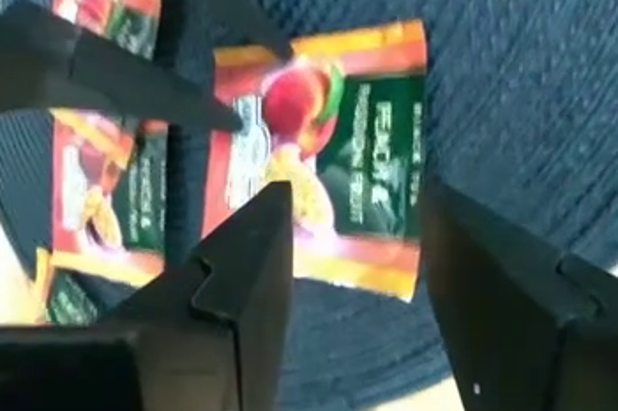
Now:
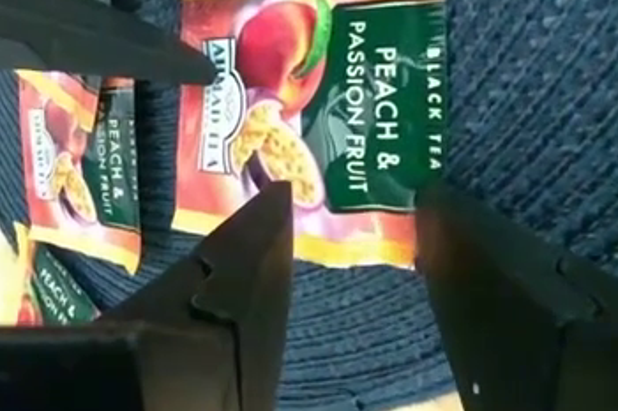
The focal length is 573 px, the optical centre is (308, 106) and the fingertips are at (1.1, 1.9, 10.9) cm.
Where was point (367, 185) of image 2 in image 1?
[362, 215]
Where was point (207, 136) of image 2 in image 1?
[234, 176]
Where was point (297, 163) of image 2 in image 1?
[311, 195]
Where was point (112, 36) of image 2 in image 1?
[166, 89]
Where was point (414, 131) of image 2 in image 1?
[400, 172]
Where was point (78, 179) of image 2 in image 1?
[107, 209]
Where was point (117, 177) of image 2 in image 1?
[145, 209]
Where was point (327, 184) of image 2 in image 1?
[335, 213]
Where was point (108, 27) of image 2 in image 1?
[164, 82]
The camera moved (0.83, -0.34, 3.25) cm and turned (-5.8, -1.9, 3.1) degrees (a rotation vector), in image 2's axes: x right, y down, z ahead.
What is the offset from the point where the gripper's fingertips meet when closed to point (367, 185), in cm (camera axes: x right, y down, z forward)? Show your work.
Match in image 1: (362, 215)
Lens distortion: small
Corrected for the turn = (362, 215) rotated by (5.8, 1.9, -3.1) degrees = (385, 153)
Disparity in y = 153 − 185 = -32 px
Pixels from centre = 153 − 106 = 47 px
Depth = (focal length × move down − pixels from centre × move ahead) / disparity = (573 × (-0.34) − 47 × 3.25) / (-32) = (-194.82 − 152.75) / (-32) = -347.57 / (-32) = 10.9 cm
Right of the camera = (x − centre x) × depth / focal length = (367 − 308) × 10.9 / 573 = 1.1 cm
Down from the camera = (y − centre y) × depth / focal length = (185 − 106) × 10.9 / 573 = 1.5 cm
From the fingertips = (right, down, depth) − fingertips = (1.1, 1.5, 10.9) − (1.1, 1.9, 10.9) = (0.0, -0.4, 0.0) cm
Between the fingers? yes
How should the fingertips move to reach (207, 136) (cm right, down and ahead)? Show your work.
Match in image 1: (234, 176)
Lens distortion: small
Corrected for the turn = (234, 176) rotated by (5.8, 1.9, -3.1) degrees = (256, 121)
Disparity in x = 256 − 207 = 49 px
Pixels from centre = 256 − 308 = -52 px
Depth = (focal length × move right − pixels from centre × move ahead) / disparity = (573 × 0.83 − (-52) × 3.25) / 49 = (475.59 − (-169)) / 49 = 644.59 / 49 = 13.2 cm
Right of the camera = (x − centre x) × depth / focal length = (207 − 308) × 13.2 / 573 = -2.3 cm
Down from the camera = (y − centre y) × depth / focal length = (136 − 106) × 13.2 / 573 = 0.7 cm
From the fingertips = (right, down, depth) − fingertips = (-2.3, 0.7, 13.2) − (1.1, 1.9, 10.9) = (-3.4, -1.2, 2.3) cm
Between the fingers? no
